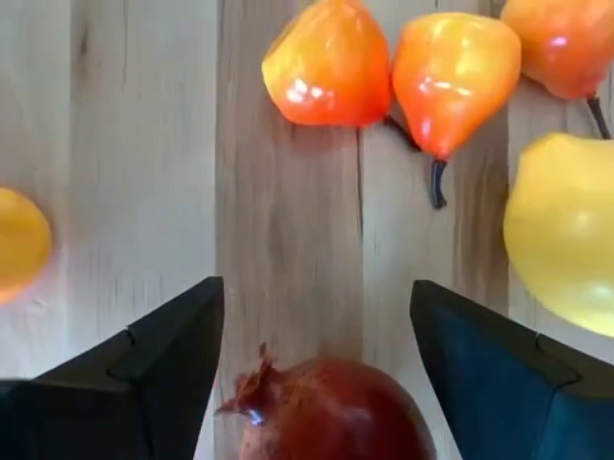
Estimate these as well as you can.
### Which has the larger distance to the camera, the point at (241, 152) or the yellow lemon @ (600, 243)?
the point at (241, 152)

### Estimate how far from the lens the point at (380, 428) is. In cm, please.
9.0 cm

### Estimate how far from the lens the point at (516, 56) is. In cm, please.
10.3 cm

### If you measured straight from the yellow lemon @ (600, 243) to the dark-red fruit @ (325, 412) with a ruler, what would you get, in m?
0.070 m

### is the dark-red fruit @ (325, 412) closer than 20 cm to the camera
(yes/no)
yes

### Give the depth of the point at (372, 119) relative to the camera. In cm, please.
11.6 cm

